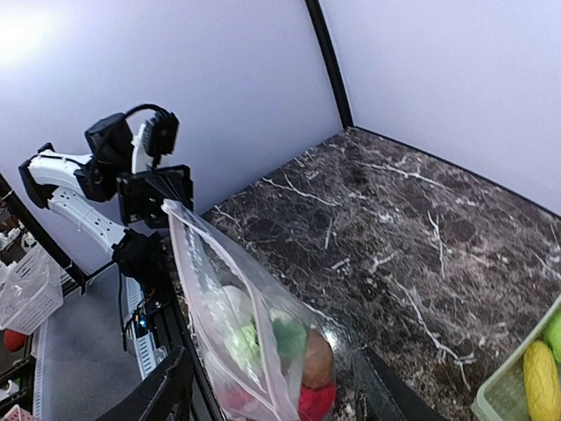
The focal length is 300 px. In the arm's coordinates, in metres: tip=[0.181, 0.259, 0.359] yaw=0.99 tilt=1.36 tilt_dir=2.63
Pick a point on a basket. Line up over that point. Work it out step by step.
Basket: pixel (500, 401)
Where the gripper would land: below the image
Error right in the image ≈ 0.208 m
Error up in the image ≈ 0.010 m
Image right, in the arm's axes = (cos(yaw), sin(yaw)) = (cos(0.99), sin(0.99)) = (0.549, 0.836)
Image up, in the arm's axes = (-sin(yaw), cos(yaw)) = (-0.836, 0.549)
Move = error right * image right + error up * image up = 0.208 * (0.549, 0.836) + 0.010 * (-0.836, 0.549) = (0.106, 0.179) m
Target = tip + move = (0.181, 0.259) + (0.106, 0.179) = (0.287, 0.438) m
Distance to move = sqrt(0.106^2 + 0.179^2) = 0.208 m
Lined up before the move (within 0.02 m)? 0.208 >= 0.02, so no
